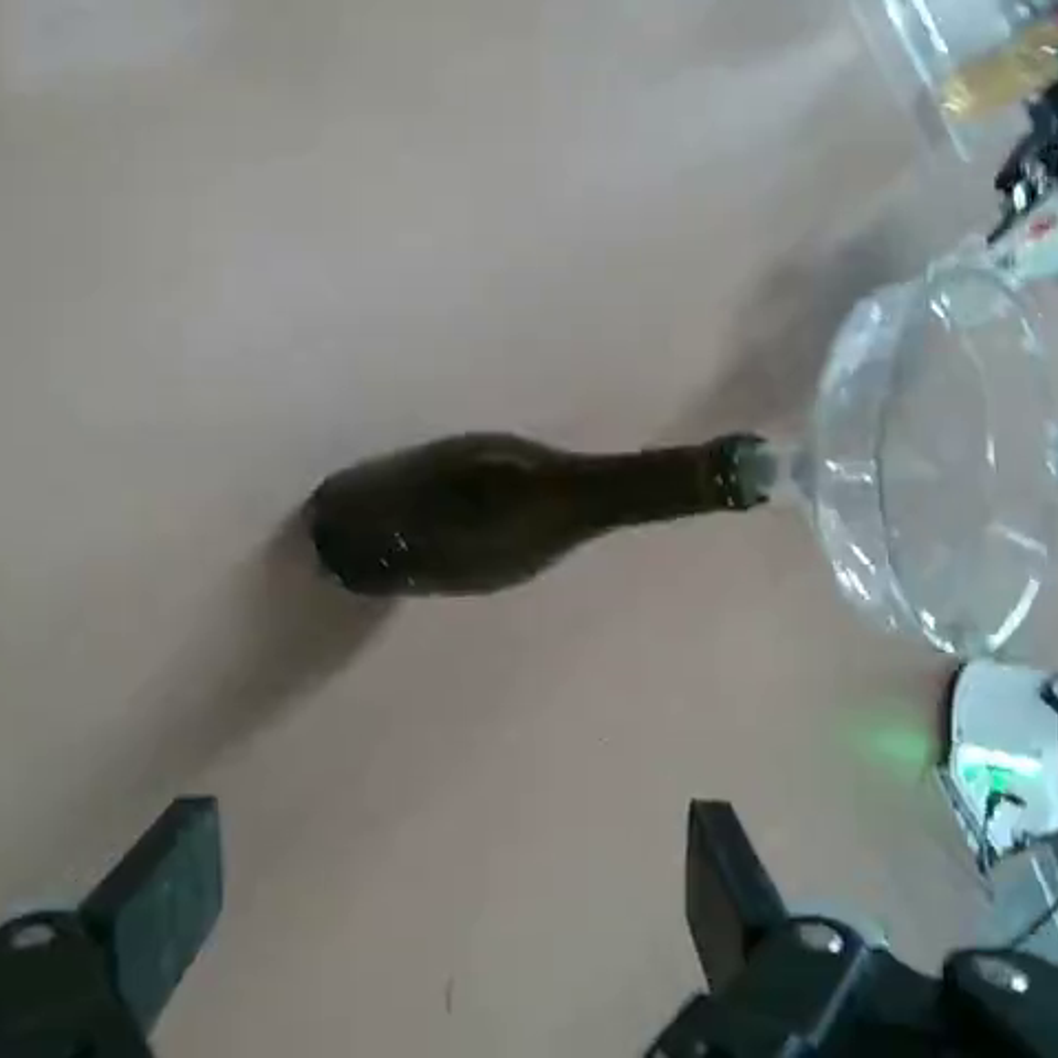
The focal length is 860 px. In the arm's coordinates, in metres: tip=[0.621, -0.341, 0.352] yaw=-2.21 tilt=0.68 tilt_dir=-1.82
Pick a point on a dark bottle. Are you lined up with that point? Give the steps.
Dark bottle: at (459, 516)
Spot straight below the gripper: (89, 701)
Error right in the picture ~ 0.133 m
Error up in the picture ~ 0.091 m
Picture right, in the arm's axes = (cos(yaw), sin(yaw)) = (cos(-2.21), sin(-2.21)) = (-0.597, -0.803)
Picture up, in the arm's axes = (-sin(yaw), cos(yaw)) = (0.803, -0.597)
Move = error right * picture right + error up * picture up = 0.133 * (-0.597, -0.803) + 0.091 * (0.803, -0.597) = (-0.006, -0.161) m
Target = tip + move = (0.621, -0.341) + (-0.006, -0.161) = (0.615, -0.502) m
Distance to move = sqrt((-0.006)**2 + (-0.161)**2) = 0.161 m
Lined up (within 0.02 m)? 0.161 >= 0.02, so no
